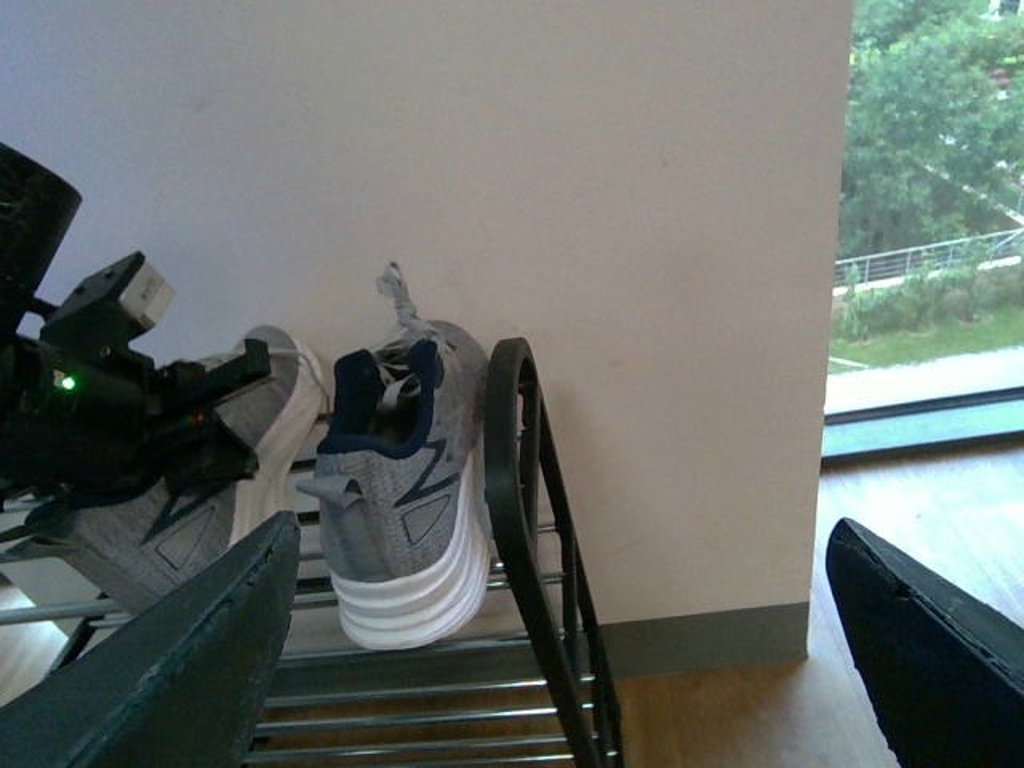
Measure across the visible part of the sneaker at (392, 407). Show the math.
Real size ~ 22.4 cm
Opposite edges: (391, 264), (394, 648)
Size in pixels = sqrt((394 - 391)**2 + (648 - 264)**2) = 384 px
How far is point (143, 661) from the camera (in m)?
0.066
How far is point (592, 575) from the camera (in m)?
0.713
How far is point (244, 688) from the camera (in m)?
0.082
